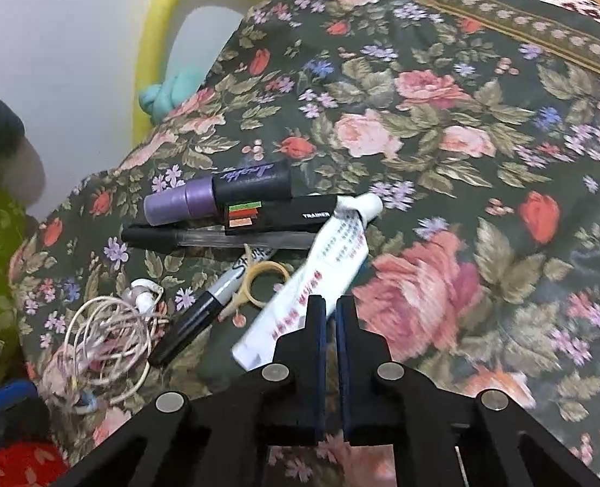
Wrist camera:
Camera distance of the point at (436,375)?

14.0 cm

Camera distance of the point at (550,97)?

17.7 cm

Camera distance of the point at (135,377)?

15.7 cm

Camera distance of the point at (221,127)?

22.9 cm

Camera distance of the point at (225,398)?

7.3 cm

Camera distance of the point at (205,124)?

23.7 cm

